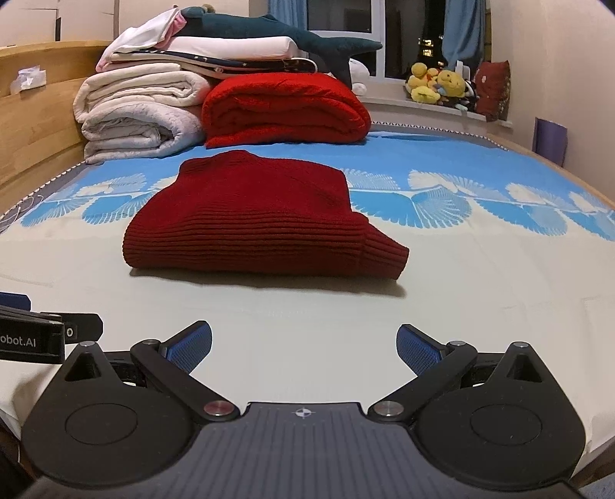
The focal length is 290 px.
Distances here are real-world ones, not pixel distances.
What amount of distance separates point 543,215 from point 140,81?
131.5 centimetres

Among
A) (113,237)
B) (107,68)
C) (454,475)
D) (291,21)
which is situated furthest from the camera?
(291,21)

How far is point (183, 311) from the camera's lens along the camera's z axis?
223 millimetres

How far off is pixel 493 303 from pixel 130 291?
356mm

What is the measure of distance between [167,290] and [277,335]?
122 millimetres

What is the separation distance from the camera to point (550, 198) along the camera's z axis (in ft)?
1.666

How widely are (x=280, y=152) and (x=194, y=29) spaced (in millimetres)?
774

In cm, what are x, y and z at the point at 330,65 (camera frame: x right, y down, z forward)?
(8.0, -77.8, 95.2)

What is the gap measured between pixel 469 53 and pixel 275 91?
1580 mm

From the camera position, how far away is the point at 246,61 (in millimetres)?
849

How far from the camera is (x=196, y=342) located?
10.4cm

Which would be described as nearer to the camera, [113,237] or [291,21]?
[113,237]

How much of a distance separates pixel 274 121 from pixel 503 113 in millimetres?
1416

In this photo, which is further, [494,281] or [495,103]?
[495,103]

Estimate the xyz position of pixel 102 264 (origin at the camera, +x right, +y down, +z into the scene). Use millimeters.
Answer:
(-260, 6, 286)

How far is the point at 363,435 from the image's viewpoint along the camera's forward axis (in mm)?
49

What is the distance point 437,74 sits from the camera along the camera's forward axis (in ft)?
4.154

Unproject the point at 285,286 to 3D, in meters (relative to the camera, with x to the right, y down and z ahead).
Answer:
(-0.023, 0.025, 0.261)

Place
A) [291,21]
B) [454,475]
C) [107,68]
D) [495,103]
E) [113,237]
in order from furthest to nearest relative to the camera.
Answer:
1. [291,21]
2. [495,103]
3. [107,68]
4. [113,237]
5. [454,475]

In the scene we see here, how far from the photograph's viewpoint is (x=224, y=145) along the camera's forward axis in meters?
0.926

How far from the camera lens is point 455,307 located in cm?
22.8

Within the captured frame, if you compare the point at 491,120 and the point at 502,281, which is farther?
the point at 491,120

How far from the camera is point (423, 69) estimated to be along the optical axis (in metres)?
1.283
